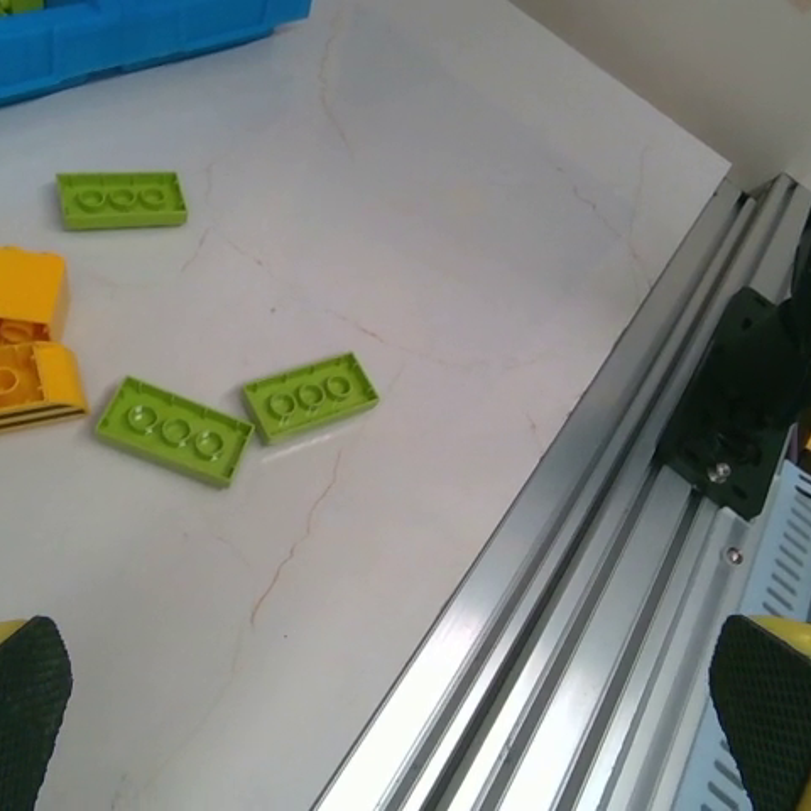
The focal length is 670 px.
If I want the fingers aimed exactly at the lime green lego at pixel (147, 198), how do I shift them without going forward?
Left 13.1 cm, then up 1.6 cm.

What is the Euclidean distance from the gripper fingertips to the green brick at pixel (166, 429)?
23.4 cm.

